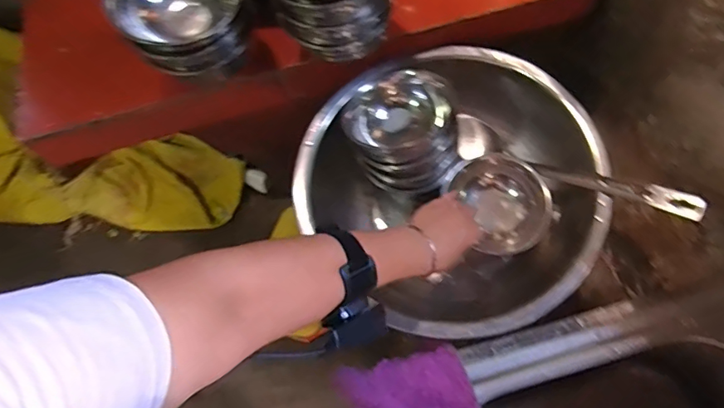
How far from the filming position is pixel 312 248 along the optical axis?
406mm

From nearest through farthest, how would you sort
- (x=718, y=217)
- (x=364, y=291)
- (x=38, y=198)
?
(x=364, y=291), (x=718, y=217), (x=38, y=198)

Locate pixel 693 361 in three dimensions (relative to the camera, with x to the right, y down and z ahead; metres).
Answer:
(0.441, 0.209, 0.606)

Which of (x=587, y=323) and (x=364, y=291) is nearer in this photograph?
(x=364, y=291)

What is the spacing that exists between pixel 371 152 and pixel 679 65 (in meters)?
0.400

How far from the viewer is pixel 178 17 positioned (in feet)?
1.945

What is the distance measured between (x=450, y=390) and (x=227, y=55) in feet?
1.435

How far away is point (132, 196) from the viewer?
145.8cm

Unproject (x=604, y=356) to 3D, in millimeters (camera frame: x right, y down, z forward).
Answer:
(260, 162, 503)

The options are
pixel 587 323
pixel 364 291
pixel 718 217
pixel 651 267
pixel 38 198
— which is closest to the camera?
pixel 364 291

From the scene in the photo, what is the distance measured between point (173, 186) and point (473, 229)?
1121 millimetres

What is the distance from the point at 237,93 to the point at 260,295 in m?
0.385

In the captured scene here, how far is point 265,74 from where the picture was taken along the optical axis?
25.87 inches

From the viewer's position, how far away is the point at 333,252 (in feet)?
1.390

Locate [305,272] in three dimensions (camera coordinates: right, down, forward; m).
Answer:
(-0.039, 0.049, 0.385)

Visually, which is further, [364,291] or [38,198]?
[38,198]

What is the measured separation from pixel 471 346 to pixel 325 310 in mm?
191

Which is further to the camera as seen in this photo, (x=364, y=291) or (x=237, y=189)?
(x=237, y=189)

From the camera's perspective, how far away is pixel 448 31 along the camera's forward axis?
25.74 inches

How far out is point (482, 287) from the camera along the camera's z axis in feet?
2.054

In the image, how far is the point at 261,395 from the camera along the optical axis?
1.278m

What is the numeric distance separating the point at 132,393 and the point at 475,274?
0.466m

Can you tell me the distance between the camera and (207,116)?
2.278 feet
